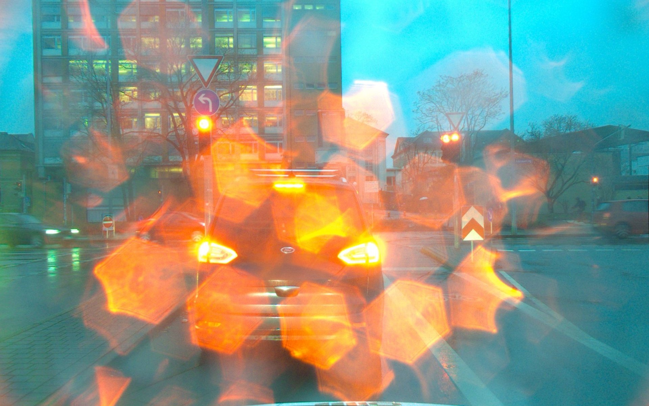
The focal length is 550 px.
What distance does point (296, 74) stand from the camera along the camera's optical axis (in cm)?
1282

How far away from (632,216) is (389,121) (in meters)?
11.4

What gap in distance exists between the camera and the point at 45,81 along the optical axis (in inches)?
3017

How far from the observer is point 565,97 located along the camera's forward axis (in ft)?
38.8

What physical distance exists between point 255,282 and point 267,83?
873 centimetres

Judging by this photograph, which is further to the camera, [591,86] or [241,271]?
[591,86]

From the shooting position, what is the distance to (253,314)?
4622 mm

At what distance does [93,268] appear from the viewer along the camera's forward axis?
91.0ft

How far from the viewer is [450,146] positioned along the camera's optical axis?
1252 cm

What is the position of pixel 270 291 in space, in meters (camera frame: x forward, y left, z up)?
(4.65, 0.51, -0.74)

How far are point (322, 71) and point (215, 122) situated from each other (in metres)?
2.72

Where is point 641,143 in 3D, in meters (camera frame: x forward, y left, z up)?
(77.60, -44.32, 7.61)

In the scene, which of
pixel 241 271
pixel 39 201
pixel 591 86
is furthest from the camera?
pixel 39 201

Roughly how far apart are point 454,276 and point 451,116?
5.02m

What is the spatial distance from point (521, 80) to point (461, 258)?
4014mm

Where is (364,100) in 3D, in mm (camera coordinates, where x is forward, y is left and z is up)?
(15673, -998, 2701)

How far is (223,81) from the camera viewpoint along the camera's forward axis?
12.5 meters

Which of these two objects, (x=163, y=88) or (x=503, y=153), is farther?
(x=503, y=153)

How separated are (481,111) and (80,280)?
21783 millimetres

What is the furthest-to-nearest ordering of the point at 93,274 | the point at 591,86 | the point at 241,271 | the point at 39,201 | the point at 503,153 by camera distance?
the point at 39,201
the point at 93,274
the point at 503,153
the point at 591,86
the point at 241,271

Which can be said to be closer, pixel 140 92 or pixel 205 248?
pixel 205 248

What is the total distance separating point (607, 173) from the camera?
1815 inches

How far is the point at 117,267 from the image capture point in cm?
2835
